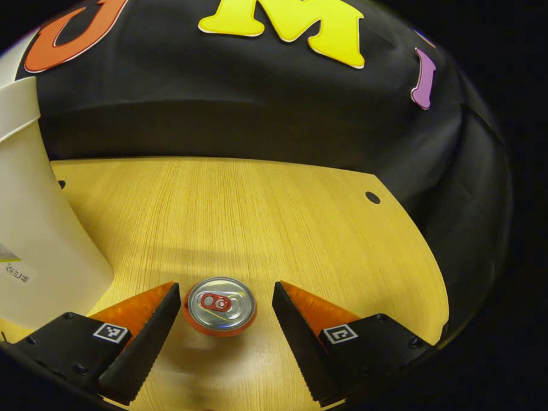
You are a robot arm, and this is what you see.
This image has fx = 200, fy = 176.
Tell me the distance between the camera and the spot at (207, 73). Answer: It's 25.0cm away.
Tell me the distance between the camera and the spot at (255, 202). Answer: It's 38.5cm away.
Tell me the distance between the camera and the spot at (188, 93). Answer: It's 27.2cm away.
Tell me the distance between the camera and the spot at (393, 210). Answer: It's 53.7cm away.
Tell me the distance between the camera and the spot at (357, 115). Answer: It's 40.6cm away.
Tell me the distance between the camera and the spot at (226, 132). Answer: It's 38.2cm away.
